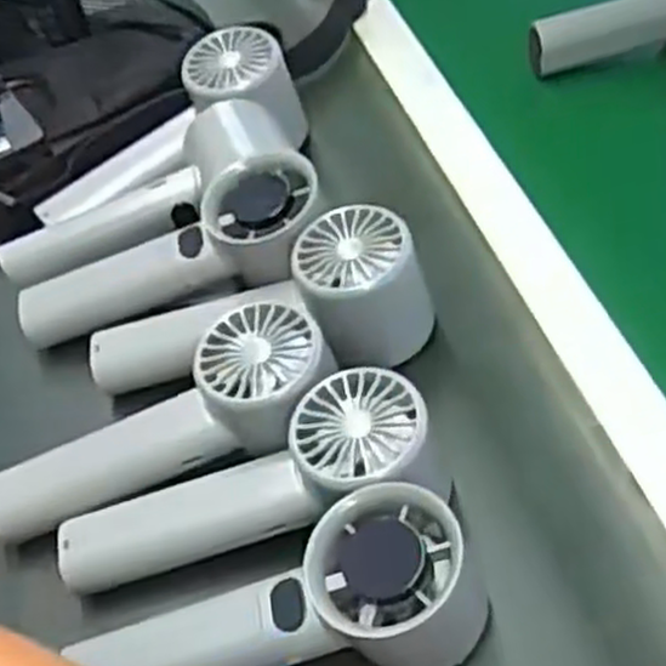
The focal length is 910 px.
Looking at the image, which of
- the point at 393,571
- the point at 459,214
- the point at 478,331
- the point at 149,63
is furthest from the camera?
the point at 149,63

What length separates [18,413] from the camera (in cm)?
47.2

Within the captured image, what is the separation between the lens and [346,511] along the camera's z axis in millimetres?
331

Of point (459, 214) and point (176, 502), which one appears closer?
point (176, 502)

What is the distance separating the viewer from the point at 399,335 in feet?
1.51

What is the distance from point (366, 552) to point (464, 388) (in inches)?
5.37

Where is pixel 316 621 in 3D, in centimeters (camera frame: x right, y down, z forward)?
(-0.6, 10.3, 32.1)

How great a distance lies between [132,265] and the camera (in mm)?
463

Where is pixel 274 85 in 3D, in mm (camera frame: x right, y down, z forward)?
(-31, -134, 515)

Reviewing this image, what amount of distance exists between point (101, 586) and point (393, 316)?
7.26 inches

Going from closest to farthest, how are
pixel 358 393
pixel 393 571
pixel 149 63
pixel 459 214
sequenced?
pixel 393 571 < pixel 358 393 < pixel 459 214 < pixel 149 63

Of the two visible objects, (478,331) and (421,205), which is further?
(421,205)

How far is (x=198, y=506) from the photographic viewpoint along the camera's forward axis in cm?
37.9

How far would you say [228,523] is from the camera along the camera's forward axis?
372mm

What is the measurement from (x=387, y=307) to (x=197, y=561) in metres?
0.16

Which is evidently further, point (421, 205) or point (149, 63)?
point (149, 63)

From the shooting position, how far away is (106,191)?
1.651 feet

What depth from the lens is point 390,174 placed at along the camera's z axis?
1.720 ft

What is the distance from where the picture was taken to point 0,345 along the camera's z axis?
49.9cm

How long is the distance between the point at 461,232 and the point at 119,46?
0.26 m

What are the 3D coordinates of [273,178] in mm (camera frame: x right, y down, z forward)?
(-28, -73, 447)

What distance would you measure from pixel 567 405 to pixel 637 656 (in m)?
0.12

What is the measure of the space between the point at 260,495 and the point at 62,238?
194mm
